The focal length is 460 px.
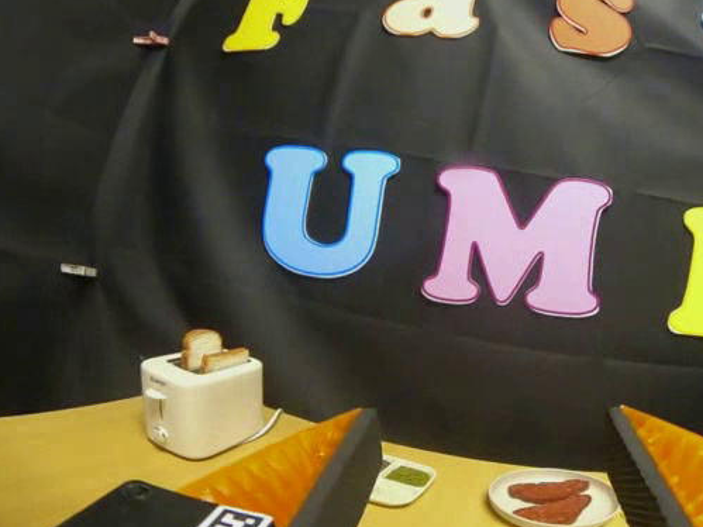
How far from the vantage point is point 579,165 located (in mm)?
805

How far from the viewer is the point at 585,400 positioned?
0.771 metres

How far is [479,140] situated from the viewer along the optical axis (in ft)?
2.899

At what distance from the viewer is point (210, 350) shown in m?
0.762

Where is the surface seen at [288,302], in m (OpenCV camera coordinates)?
(-0.144, 0.098, 1.018)

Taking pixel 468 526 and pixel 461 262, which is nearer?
pixel 468 526

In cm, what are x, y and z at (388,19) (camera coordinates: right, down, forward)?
(4.6, -67.8, 98.8)

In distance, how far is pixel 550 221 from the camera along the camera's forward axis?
0.819 metres

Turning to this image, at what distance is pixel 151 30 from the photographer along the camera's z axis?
1226 millimetres

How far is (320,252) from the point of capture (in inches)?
39.21

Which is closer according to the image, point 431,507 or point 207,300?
point 431,507

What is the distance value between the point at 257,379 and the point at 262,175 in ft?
1.777

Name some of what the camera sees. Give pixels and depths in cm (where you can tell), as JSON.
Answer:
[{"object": "small white dish", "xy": [403, 481], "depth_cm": 60.8}, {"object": "white toaster", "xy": [200, 400], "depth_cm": 65.6}, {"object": "wooden table", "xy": [54, 461]}]

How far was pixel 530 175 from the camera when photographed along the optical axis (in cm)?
84.0

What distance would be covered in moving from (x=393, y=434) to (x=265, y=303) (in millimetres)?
424

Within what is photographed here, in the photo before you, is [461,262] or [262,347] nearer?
[461,262]

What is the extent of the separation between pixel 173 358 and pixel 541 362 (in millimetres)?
670

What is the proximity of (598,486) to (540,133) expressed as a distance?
0.766 meters
